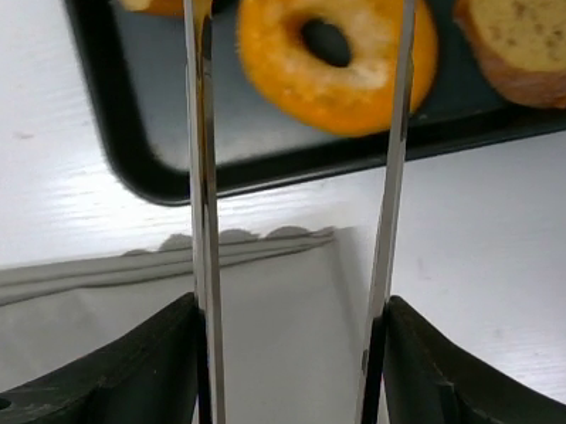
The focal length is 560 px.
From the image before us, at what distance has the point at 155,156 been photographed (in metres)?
0.328

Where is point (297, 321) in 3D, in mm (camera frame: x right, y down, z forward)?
(8, 59, 300)

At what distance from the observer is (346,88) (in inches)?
10.42

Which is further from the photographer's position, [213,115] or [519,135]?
[213,115]

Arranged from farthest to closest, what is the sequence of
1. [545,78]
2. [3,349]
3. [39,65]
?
[3,349] > [39,65] > [545,78]

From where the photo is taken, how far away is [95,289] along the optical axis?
33.5 cm

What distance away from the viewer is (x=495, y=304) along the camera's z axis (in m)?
0.302

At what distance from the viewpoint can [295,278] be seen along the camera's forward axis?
0.294 meters

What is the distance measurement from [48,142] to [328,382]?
0.218 m

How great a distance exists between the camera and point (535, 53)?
0.830 ft

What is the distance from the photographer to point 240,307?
12.16 inches

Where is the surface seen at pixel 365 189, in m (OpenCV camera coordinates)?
(0.046, -0.012, 0.307)

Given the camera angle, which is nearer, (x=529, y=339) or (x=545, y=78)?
(x=545, y=78)

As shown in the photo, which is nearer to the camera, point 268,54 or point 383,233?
point 268,54

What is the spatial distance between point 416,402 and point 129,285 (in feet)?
0.851

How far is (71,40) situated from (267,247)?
0.538 feet

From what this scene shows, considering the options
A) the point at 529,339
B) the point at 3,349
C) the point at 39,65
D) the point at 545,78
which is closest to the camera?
the point at 545,78

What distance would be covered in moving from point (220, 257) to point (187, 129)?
0.075m

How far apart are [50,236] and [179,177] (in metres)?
0.097

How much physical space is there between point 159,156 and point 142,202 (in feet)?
0.098

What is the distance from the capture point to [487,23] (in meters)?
0.258

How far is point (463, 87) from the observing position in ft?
0.940

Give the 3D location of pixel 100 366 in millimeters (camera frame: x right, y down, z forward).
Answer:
(-31, 26, 95)
